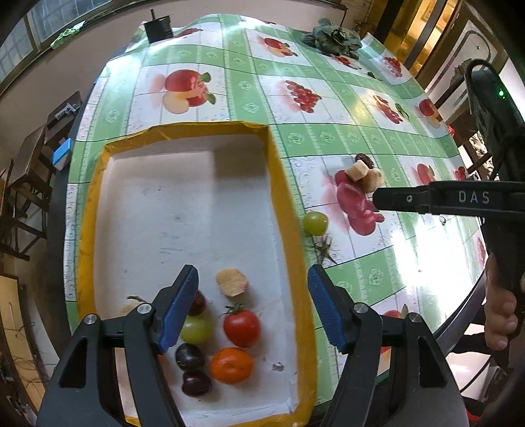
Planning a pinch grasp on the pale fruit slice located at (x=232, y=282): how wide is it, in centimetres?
2.3 cm.

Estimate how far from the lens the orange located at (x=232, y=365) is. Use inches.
5.0 in.

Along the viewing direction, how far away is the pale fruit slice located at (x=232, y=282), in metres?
0.163 m.

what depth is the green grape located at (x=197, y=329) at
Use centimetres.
14.2 cm.

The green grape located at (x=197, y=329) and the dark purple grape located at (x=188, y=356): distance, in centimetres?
2.7 cm.

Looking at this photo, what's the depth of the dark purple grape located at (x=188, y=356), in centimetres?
13.2 cm.

